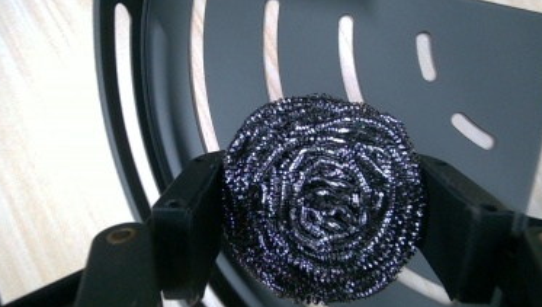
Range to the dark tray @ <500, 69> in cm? 15.3cm.
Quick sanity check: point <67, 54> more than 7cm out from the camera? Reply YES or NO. YES.
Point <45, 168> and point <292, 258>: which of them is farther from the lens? Point <45, 168>.
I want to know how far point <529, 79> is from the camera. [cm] 15.1cm.
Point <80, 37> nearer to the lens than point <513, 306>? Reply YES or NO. NO.
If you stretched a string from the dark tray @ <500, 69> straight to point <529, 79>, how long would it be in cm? 1.5cm.
